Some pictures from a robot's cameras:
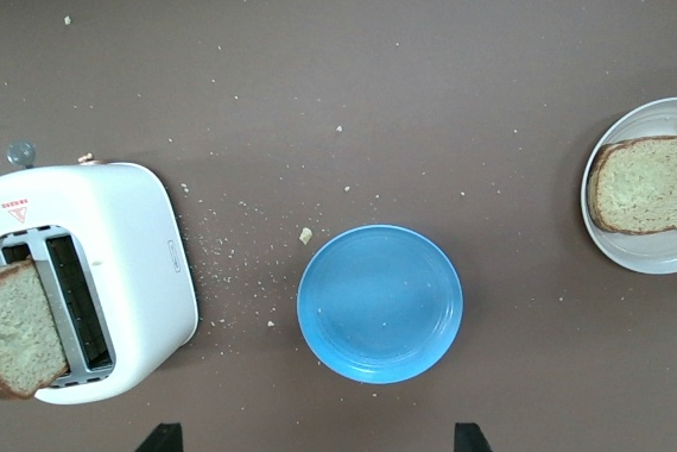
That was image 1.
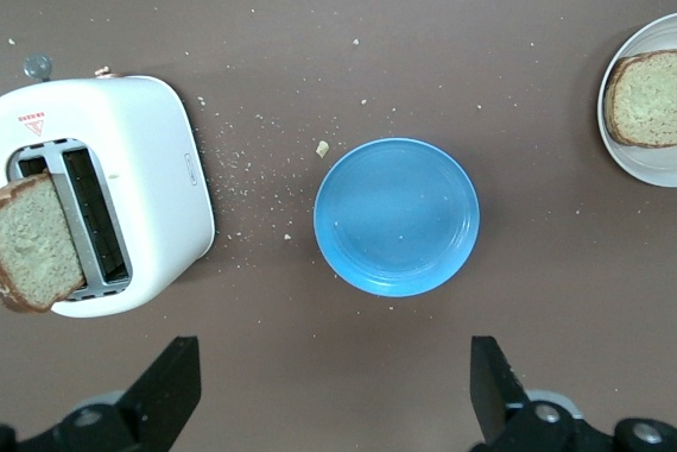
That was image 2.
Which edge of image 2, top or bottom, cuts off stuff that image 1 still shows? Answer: top
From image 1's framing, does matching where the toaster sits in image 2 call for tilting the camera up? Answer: no
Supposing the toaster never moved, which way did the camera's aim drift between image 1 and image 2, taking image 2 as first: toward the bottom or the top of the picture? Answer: the top
